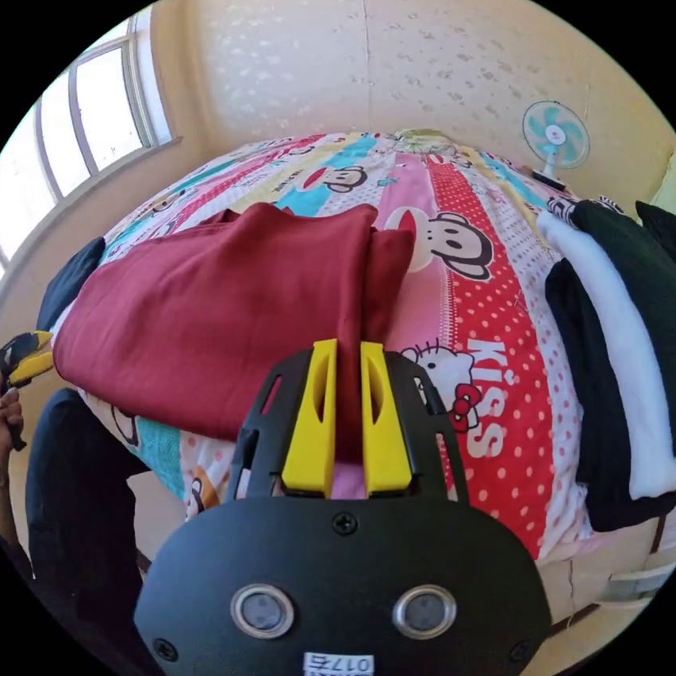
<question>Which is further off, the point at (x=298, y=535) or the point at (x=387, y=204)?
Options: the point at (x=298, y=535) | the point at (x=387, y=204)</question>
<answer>the point at (x=387, y=204)</answer>
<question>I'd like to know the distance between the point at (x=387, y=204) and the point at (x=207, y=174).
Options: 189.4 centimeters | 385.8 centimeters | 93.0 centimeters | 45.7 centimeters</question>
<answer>93.0 centimeters</answer>
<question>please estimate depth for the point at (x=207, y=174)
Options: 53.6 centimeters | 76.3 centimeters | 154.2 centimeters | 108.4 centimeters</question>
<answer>76.3 centimeters</answer>
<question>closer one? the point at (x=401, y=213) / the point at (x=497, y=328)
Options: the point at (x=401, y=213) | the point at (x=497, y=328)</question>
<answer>the point at (x=497, y=328)</answer>
